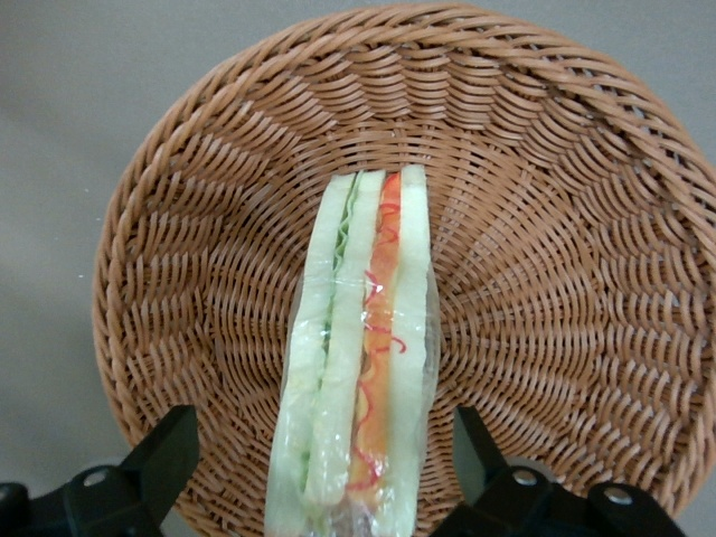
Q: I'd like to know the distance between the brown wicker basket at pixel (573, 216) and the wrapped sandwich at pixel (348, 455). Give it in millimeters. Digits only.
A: 158
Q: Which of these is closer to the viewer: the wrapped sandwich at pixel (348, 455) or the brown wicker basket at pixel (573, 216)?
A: wrapped sandwich
